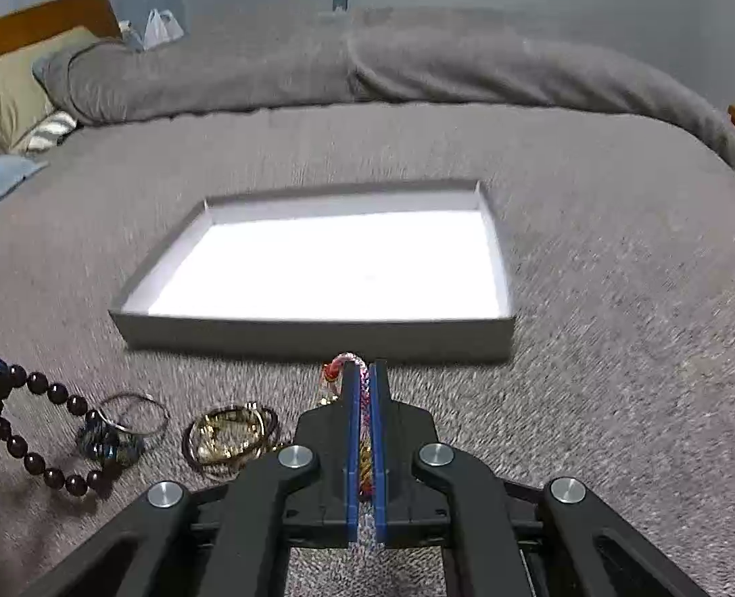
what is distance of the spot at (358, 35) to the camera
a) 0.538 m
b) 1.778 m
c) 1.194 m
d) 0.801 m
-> d)
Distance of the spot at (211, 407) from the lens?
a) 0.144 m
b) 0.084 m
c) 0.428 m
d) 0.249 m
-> d)
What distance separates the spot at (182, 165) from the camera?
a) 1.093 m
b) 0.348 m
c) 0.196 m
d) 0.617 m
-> d)
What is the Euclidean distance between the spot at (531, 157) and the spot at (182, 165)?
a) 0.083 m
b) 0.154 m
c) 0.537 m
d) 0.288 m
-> c)
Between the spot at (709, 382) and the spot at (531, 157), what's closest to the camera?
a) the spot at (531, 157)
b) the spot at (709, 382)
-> b)
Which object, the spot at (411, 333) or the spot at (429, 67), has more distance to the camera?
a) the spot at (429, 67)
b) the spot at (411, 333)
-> a)
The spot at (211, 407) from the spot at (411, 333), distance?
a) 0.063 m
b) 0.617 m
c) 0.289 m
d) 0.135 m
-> d)
